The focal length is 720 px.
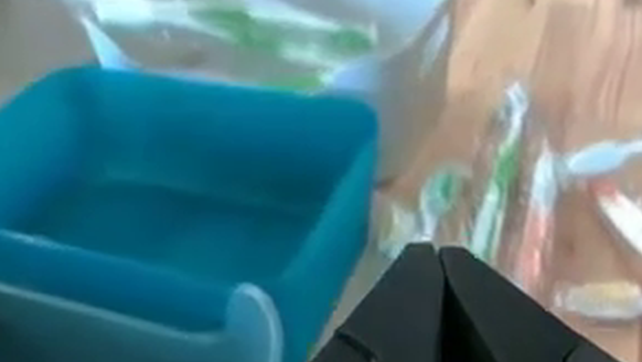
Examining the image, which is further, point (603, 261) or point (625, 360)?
point (603, 261)

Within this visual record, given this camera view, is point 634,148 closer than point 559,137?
Yes

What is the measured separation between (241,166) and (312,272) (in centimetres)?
12.3

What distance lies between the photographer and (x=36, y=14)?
2906 mm

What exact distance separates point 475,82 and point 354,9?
0.309ft

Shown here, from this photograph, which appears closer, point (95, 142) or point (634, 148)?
point (634, 148)

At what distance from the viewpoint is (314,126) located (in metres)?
0.350

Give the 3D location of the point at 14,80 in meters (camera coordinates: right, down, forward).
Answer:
(-1.018, -0.337, 2.453)

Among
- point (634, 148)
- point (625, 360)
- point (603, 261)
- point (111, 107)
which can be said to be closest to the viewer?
point (625, 360)

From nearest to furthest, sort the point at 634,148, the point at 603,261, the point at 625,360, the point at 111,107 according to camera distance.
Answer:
the point at 625,360 → the point at 603,261 → the point at 634,148 → the point at 111,107

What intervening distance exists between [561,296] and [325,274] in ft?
0.349

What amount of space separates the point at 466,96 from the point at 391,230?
152 millimetres

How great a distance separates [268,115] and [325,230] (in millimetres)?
102

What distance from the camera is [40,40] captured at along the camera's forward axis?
8.880ft

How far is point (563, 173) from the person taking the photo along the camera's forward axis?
0.368 m

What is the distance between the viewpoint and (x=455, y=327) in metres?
0.085

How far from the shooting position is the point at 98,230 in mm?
380

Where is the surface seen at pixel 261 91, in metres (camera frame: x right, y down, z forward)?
(-0.028, -0.044, 0.352)

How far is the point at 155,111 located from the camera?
0.385 meters

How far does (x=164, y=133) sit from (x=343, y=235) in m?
0.137

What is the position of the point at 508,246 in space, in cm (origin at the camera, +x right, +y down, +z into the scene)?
(9.0, 3.1, 33.7)

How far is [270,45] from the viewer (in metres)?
0.441

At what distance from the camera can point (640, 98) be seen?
1.439 feet
